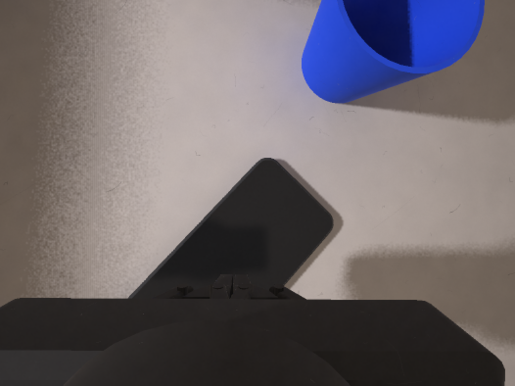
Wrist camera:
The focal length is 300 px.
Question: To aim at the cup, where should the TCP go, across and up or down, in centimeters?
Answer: 10.5 right and 16.0 up

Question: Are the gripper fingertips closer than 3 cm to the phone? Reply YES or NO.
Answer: NO

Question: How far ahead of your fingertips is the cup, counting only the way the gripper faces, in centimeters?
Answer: 7.1

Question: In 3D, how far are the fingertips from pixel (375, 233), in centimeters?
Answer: 13.7

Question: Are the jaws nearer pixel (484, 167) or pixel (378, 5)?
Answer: pixel (378, 5)

